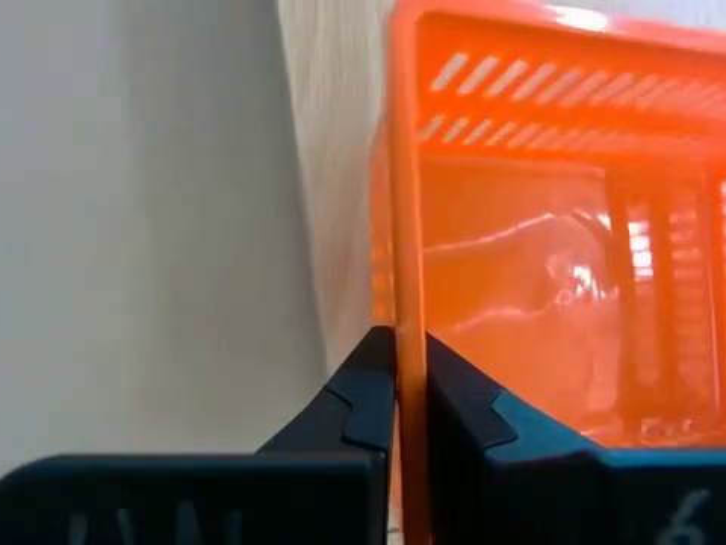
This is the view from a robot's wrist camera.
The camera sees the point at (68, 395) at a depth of 184 mm.
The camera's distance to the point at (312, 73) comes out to 197 mm.
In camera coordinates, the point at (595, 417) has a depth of 198 mm.
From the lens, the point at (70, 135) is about 181 mm away.
